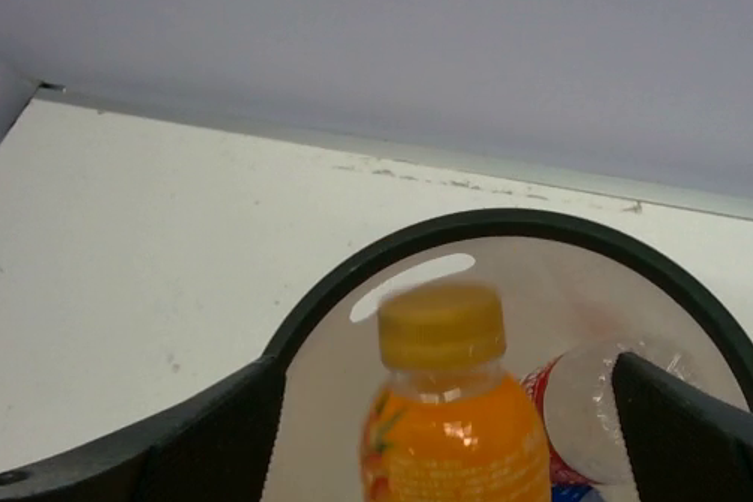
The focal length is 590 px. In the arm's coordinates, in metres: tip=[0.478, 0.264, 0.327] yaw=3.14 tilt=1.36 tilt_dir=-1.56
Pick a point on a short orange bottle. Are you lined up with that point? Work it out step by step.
Short orange bottle: at (452, 450)
Going straight down, the gripper lands at: (454, 380)
Error right in the picture ≈ -0.001 m
Error up in the picture ≈ -0.019 m
Picture right, in the arm's axes = (cos(yaw), sin(yaw)) = (cos(3.14), sin(3.14)) = (-1.000, 0.002)
Picture up, in the arm's axes = (-sin(yaw), cos(yaw)) = (-0.002, -1.000)
Move = error right * picture right + error up * picture up = -0.001 * (-1.000, 0.002) + (-0.019) * (-0.002, -1.000) = (0.001, 0.019) m
New position = tip + move = (0.478, 0.264) + (0.001, 0.019) = (0.479, 0.283) m
Distance to move = sqrt(0.001^2 + 0.019^2) = 0.019 m
Lined up (within 0.02 m)? 0.019 < 0.02, so yes
